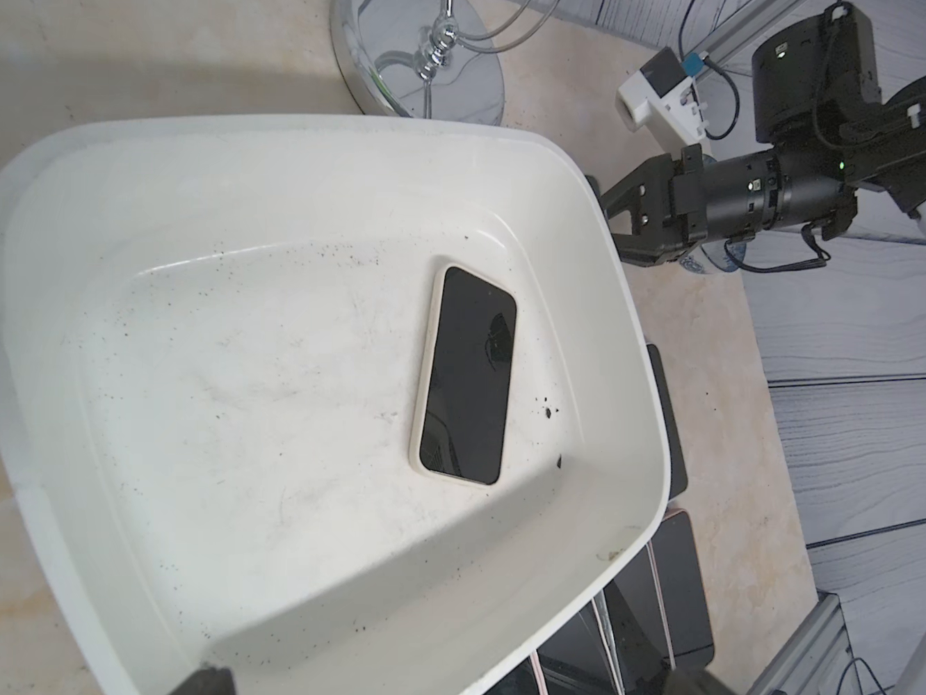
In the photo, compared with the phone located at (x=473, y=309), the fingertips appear lower.
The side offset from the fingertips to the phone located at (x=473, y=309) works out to 31 millimetres to the right.
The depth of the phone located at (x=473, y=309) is 348 millimetres.
